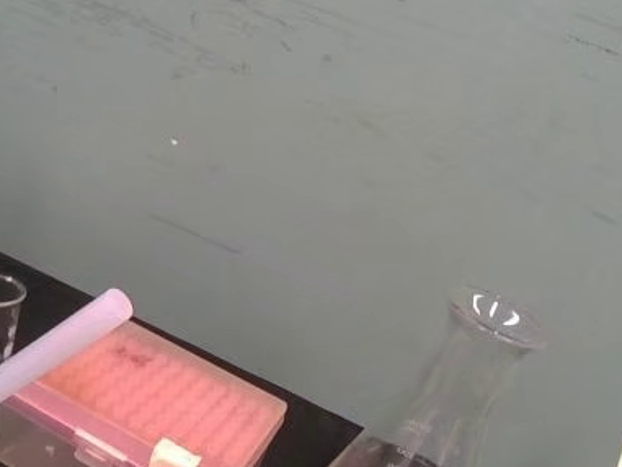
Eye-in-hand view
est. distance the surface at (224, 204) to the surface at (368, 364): 23.2 centimetres
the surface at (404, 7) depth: 60.7 centimetres
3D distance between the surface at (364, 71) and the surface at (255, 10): 12.2 centimetres
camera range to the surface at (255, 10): 63.9 centimetres
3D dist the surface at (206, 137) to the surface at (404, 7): 23.0 centimetres
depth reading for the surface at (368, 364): 69.4 centimetres
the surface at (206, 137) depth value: 68.0 centimetres
